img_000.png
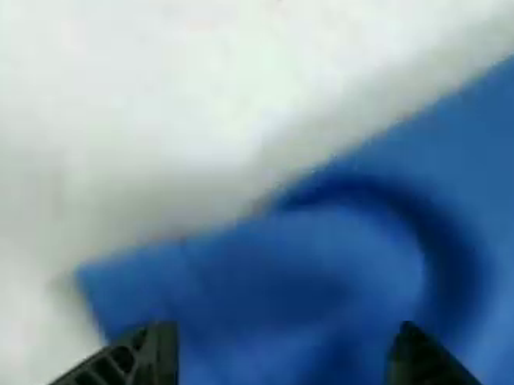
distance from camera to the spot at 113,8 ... 0.134 m
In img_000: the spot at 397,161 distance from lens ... 0.145 m
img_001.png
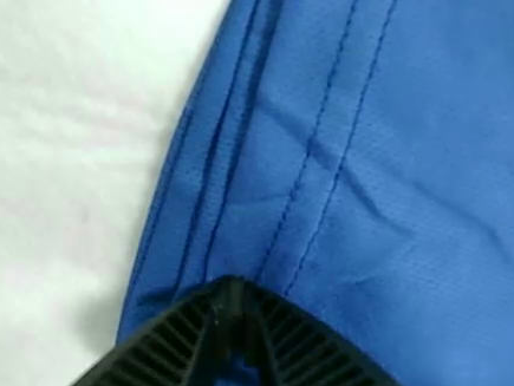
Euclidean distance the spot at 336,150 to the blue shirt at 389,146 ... 0.011 m
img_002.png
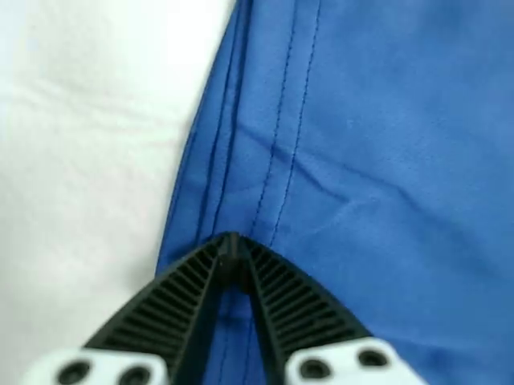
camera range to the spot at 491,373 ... 0.138 m
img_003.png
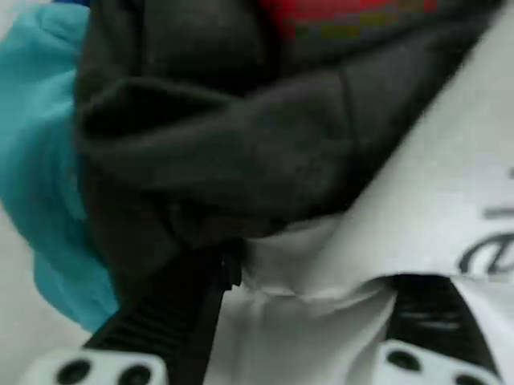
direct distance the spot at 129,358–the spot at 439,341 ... 0.067 m
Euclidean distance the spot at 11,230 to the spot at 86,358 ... 0.102 m
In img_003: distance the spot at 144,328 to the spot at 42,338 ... 0.113 m
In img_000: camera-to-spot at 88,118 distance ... 0.139 m
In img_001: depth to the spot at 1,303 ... 0.120 m
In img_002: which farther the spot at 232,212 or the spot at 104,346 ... the spot at 232,212
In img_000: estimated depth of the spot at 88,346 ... 0.156 m
